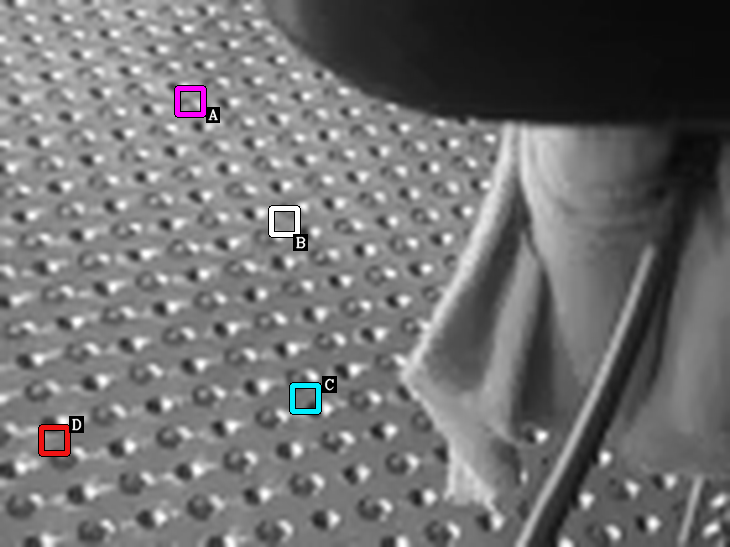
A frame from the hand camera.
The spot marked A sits 59.2 centimeters from the camera.
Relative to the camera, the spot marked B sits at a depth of 53.5 centimeters.
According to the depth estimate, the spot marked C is 46.4 centimeters from the camera.
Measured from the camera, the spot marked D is 44.1 centimeters away.
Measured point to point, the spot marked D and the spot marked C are 7.0 centimeters apart.
